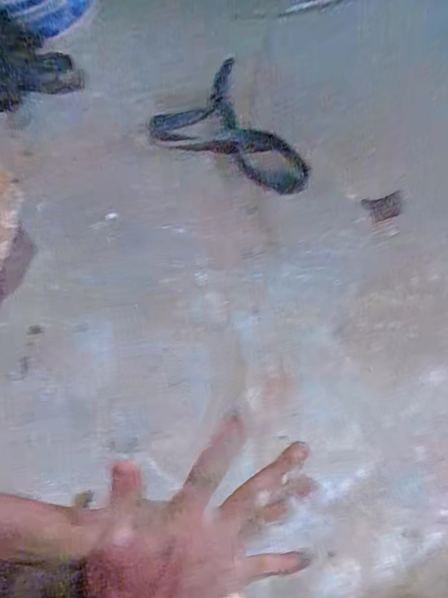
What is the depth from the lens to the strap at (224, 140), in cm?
60.2
